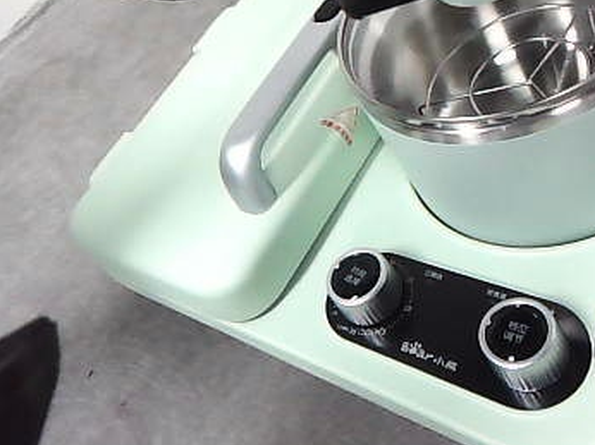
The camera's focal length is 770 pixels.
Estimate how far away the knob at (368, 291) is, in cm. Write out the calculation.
Real span ~ 3.7 cm
Endpoints: (342, 256), (387, 317)
Apparent span = sqrt((387 - 342)**2 + (317 - 256)**2) = 76 px
Distance from the camera = focal length * real span / apparent span = 770 * 3.7 / 76 = 37.5 cm
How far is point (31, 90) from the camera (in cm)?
81.5
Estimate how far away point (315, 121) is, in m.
0.43
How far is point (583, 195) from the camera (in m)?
0.33
